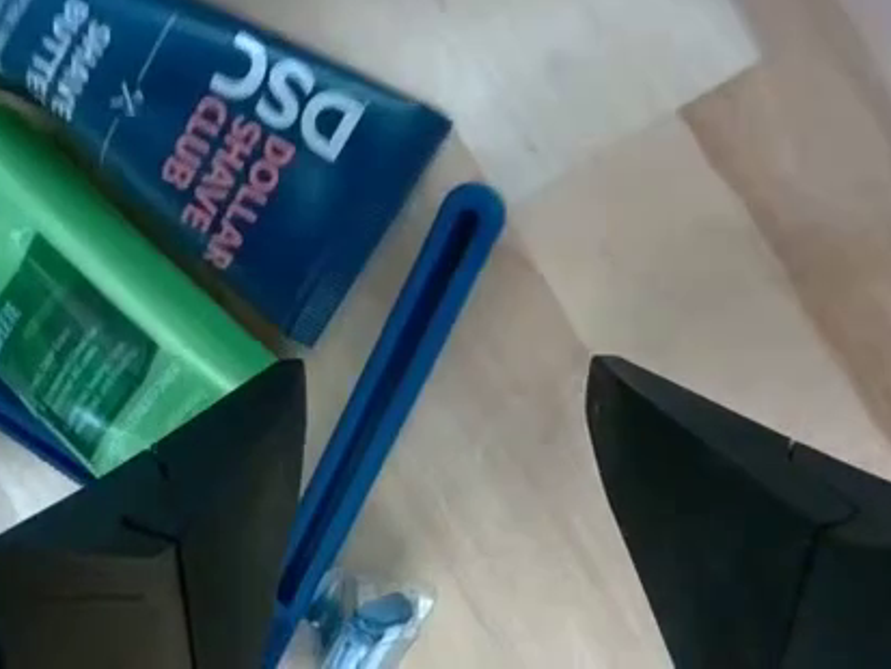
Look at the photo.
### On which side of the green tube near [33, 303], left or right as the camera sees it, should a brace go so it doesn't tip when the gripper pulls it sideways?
right

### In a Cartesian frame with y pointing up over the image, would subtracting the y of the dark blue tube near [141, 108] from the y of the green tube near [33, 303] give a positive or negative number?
negative

